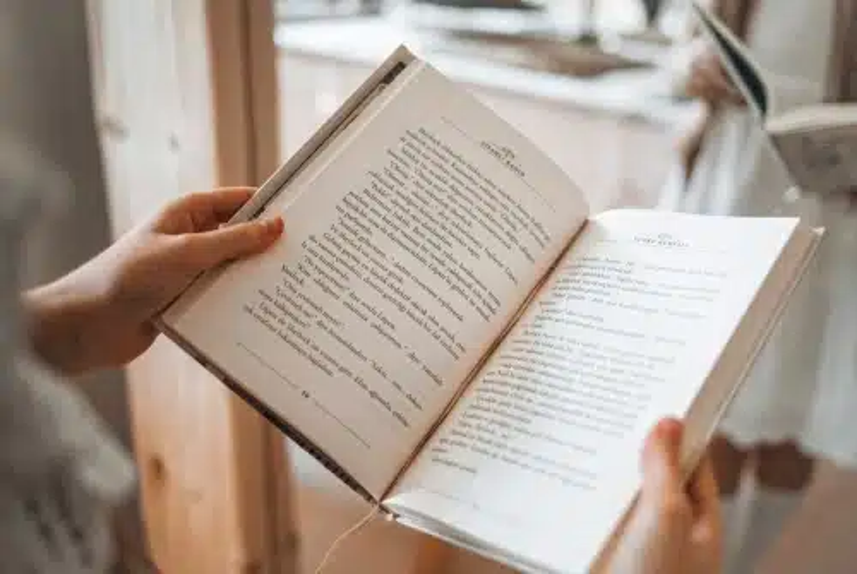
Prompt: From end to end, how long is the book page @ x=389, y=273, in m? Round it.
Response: That's around 0.19 metres.

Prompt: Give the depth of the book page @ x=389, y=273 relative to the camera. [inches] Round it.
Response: It's roughly 31 inches from the lens.

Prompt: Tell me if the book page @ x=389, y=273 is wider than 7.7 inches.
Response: No.

